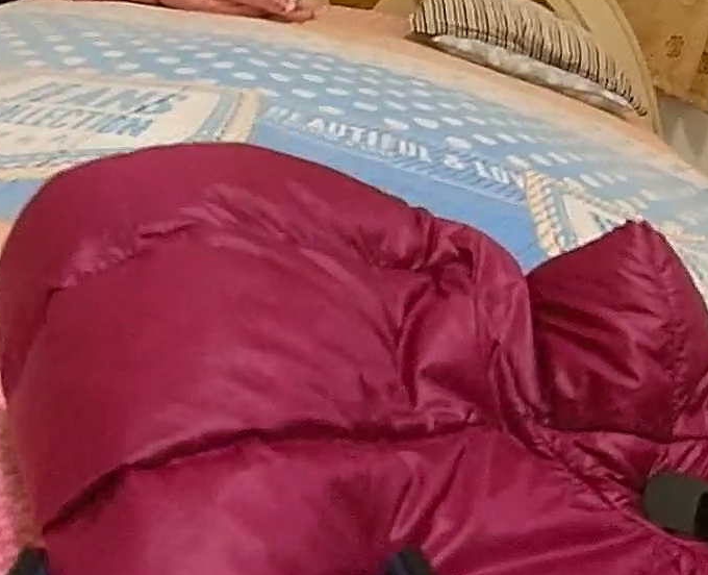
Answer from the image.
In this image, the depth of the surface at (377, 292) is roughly 6.6 inches.
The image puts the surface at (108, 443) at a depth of 4.4 inches.
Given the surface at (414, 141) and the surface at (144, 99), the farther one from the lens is the surface at (414, 141).
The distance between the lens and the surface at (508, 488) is 5.3 inches.
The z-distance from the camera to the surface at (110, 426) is 4.5 inches.
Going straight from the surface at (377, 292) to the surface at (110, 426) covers 3.2 inches.
